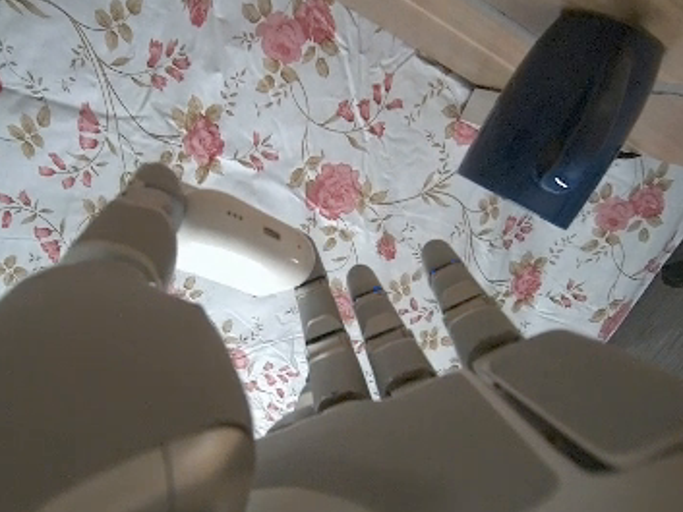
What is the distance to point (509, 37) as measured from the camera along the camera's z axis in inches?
15.48

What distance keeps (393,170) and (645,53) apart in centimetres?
40.2

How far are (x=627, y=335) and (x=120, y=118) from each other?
187.8cm

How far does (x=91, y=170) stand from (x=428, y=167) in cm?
48.5

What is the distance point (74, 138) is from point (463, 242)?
1.967ft

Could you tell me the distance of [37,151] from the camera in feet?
1.78

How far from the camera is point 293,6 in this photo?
1.821ft

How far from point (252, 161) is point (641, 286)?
0.69 meters

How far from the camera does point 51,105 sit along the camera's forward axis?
1.732ft

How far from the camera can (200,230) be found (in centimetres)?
13.4

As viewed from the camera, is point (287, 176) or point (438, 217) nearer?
point (287, 176)

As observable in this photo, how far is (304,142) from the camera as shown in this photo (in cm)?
61.8

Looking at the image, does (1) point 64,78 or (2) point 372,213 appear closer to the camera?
(1) point 64,78

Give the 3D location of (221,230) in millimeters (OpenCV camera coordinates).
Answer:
(-40, -7, 138)

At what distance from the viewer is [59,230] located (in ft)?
1.92

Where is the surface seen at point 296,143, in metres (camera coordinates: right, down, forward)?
(-0.067, -0.143, 0.616)

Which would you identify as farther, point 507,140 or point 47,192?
point 47,192

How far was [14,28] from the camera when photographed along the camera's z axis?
0.49 m

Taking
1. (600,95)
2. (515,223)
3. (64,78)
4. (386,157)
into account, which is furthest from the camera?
(515,223)

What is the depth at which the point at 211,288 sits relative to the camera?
0.67 metres

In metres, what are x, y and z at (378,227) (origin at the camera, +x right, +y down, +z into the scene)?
(0.052, -0.039, 0.691)

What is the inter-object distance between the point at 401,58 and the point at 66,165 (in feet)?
1.55

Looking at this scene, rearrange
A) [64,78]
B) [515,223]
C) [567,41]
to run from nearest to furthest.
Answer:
1. [567,41]
2. [64,78]
3. [515,223]
